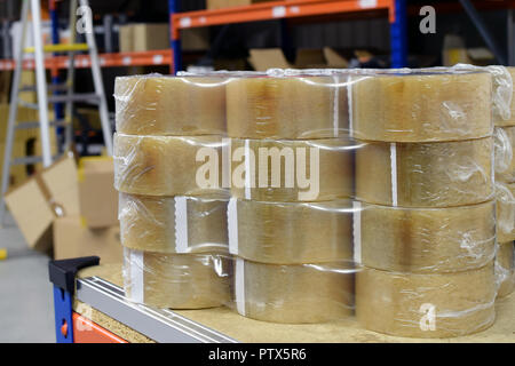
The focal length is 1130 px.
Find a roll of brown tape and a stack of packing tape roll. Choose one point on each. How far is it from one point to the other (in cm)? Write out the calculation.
Roll of brown tape: pixel (425, 173), depth: about 83.7 cm
Stack of packing tape roll: pixel (424, 201), depth: about 84.1 cm
Offset in the image plane: about 2.1 cm
Depth offset = 84.1 - 83.7 = 0.4 cm
Straight-line distance = sqrt(offset in the image plane^2 + depth offset^2) = sqrt(2.1^2 + 0.4^2) = 2.1 cm
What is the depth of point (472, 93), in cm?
83.8
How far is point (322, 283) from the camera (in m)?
0.89
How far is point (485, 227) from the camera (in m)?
0.86
